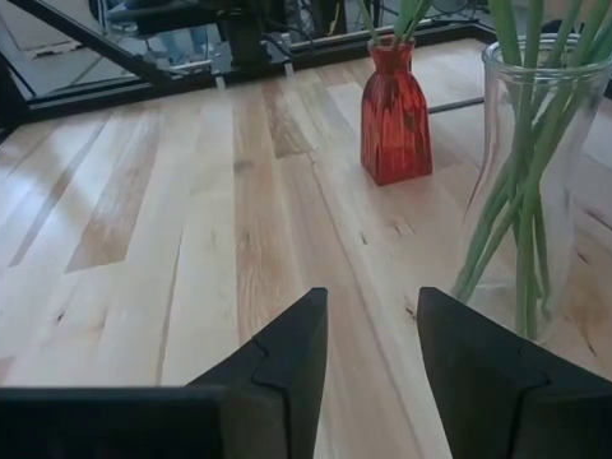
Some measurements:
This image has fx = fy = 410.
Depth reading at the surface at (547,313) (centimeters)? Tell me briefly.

About 20.7 cm from the camera.

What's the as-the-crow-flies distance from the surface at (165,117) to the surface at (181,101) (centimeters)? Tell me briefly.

It comes to 5.8 cm.

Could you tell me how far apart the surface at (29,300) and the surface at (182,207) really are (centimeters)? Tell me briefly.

It's about 13.3 cm.

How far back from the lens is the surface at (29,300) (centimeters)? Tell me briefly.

Maybe 31.0 cm.

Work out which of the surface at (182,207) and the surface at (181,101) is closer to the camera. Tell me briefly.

The surface at (182,207).

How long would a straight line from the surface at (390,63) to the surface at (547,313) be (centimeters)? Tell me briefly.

21.3 cm or so.

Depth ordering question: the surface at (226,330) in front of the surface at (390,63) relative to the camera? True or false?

True.

